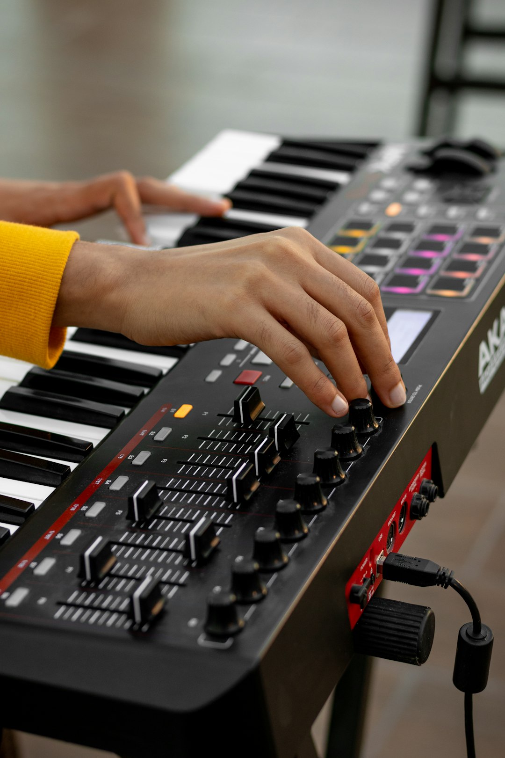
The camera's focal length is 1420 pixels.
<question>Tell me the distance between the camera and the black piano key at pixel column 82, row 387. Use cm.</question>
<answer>88.9 centimetres</answer>
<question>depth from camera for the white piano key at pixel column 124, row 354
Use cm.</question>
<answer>94.1 centimetres</answer>
